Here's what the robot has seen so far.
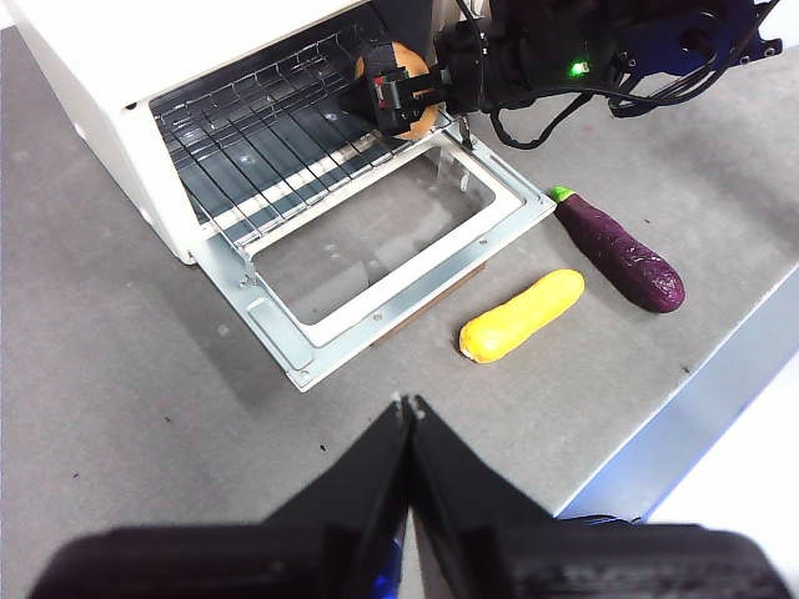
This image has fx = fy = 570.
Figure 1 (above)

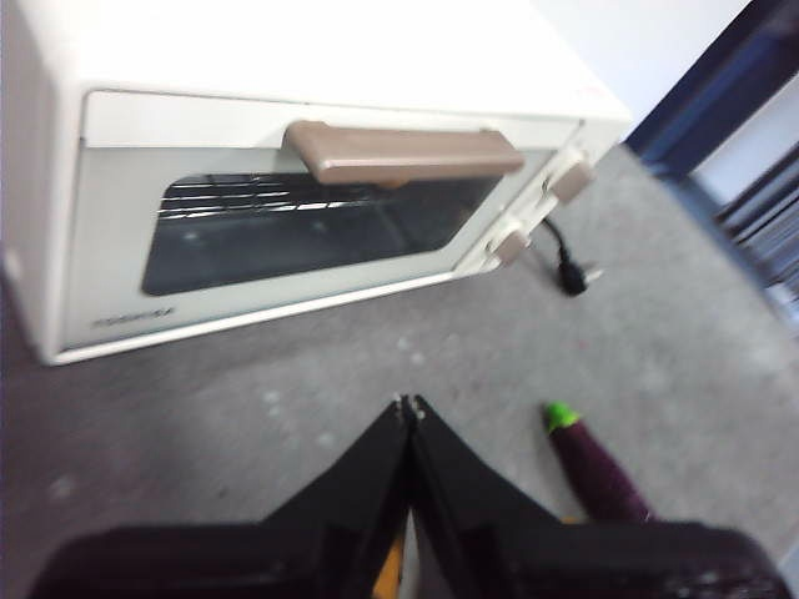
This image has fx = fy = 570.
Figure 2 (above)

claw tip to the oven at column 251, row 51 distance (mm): 176
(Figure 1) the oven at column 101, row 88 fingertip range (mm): 326
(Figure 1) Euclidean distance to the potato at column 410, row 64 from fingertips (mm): 427
